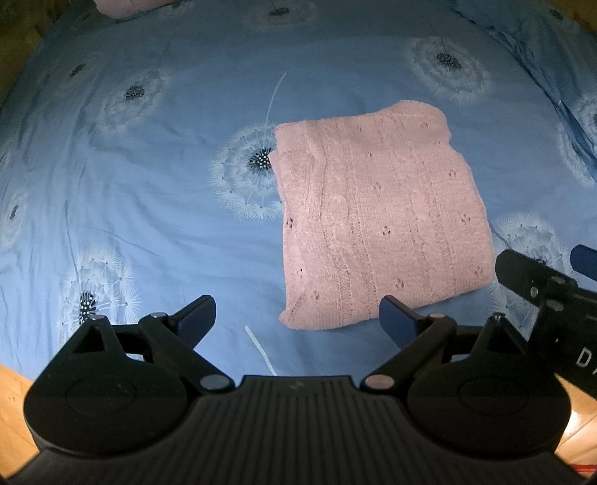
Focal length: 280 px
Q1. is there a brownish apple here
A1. No.

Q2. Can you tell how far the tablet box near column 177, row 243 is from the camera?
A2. Not in the image.

